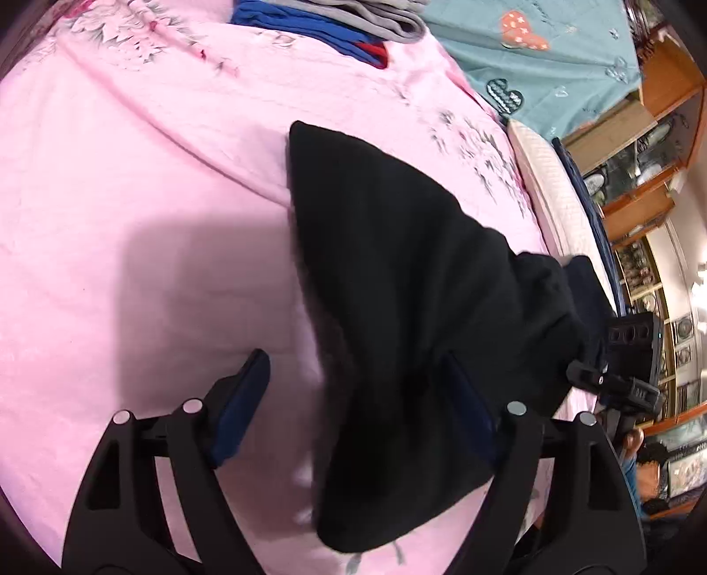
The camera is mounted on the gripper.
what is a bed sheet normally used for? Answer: It covers a mattress so there's a clean, comfortable surface to sleep on.
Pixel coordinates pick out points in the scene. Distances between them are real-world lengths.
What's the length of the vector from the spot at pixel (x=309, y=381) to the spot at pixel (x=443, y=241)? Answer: 10.3 cm
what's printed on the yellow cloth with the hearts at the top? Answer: that cloth is teal, not yellow; it has heart prints
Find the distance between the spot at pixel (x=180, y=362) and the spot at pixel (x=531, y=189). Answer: 73.7 cm
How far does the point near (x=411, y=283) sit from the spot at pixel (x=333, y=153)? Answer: 9.3 cm
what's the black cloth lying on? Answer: a pink floral sheet
